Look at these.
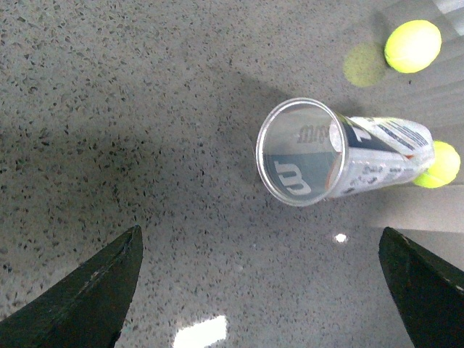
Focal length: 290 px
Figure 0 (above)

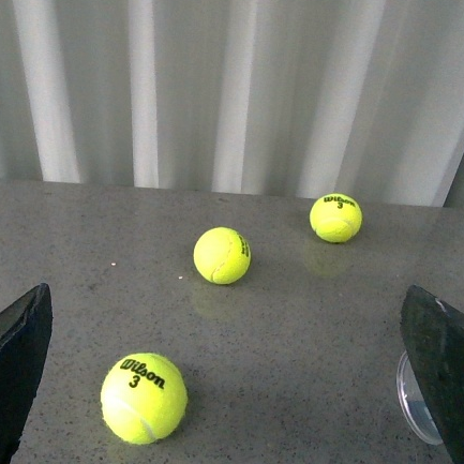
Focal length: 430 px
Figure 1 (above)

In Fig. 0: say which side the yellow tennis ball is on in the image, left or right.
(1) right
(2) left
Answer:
1
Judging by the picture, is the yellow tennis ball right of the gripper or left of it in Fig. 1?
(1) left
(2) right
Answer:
1
